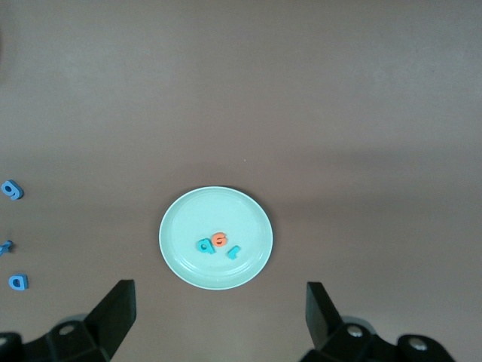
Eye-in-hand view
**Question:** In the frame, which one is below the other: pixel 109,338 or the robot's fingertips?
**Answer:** pixel 109,338

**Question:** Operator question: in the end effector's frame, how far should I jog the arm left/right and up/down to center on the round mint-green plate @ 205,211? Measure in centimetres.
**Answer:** left: 5.3; down: 3.3

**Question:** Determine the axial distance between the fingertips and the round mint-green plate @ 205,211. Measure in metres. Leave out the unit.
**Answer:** 0.353

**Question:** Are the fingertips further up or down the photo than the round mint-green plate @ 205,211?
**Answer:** down

